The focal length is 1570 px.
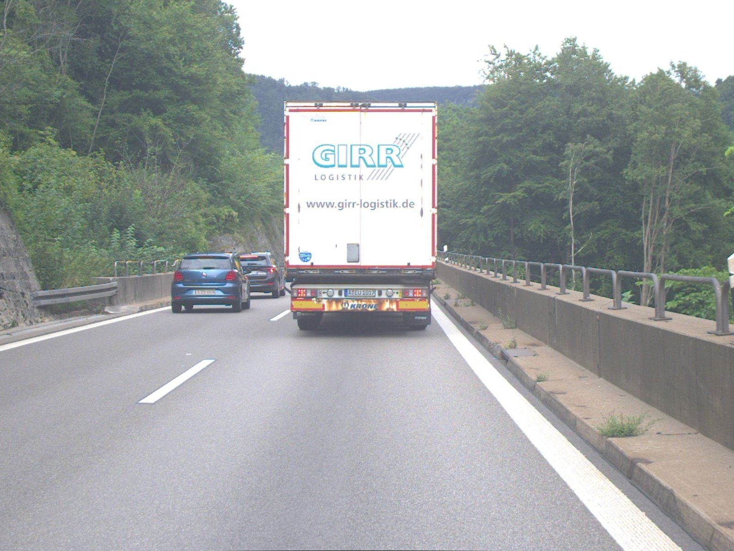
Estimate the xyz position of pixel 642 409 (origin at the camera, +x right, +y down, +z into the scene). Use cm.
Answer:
(240, 116, 1372)

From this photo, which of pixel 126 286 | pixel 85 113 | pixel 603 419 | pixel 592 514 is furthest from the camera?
pixel 85 113

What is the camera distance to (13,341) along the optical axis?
25292 millimetres

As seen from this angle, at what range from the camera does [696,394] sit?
12.0 meters

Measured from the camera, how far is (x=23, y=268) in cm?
3118

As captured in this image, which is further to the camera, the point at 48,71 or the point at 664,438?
the point at 48,71

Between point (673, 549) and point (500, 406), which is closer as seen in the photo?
point (673, 549)

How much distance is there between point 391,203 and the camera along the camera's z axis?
83.5ft

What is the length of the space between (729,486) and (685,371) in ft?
10.1

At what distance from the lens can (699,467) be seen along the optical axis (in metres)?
10.1

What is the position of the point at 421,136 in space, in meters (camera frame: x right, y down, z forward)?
(0.89, -2.24, 25.41)

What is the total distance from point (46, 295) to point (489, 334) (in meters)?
10.5

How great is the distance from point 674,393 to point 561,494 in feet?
10.9

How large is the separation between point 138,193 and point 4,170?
120ft

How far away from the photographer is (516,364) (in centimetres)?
2065

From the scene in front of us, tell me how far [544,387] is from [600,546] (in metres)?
8.64

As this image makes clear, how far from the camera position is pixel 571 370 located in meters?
18.1

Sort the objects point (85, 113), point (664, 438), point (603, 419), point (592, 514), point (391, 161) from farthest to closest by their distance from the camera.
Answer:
point (85, 113), point (391, 161), point (603, 419), point (664, 438), point (592, 514)

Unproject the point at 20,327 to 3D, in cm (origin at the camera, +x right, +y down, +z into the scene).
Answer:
(-643, 96, 2914)

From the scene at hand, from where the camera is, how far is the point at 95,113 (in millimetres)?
78496

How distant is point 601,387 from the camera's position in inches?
625

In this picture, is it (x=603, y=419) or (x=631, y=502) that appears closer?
(x=631, y=502)

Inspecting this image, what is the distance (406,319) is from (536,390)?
34.1ft
